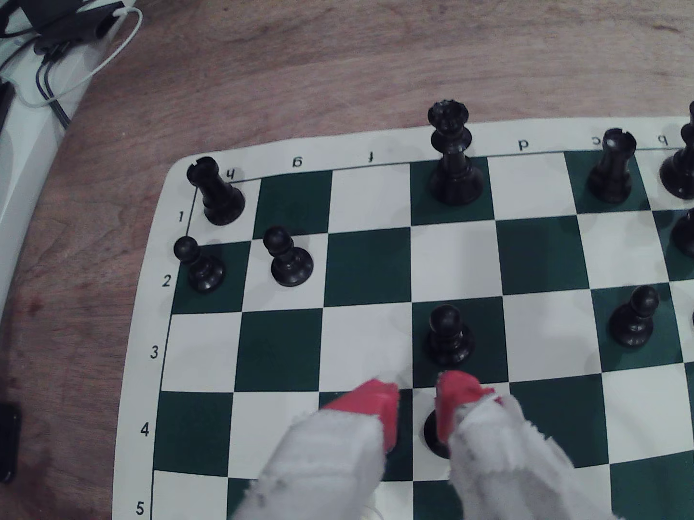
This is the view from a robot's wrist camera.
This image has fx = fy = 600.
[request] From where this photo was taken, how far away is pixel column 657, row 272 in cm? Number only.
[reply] 22.4
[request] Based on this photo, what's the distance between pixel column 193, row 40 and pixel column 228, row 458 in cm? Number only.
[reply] 29.0
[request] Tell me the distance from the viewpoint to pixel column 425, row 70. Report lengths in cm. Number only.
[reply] 31.4
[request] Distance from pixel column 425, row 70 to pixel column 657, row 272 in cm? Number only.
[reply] 16.9
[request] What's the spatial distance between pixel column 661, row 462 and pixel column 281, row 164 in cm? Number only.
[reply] 22.6
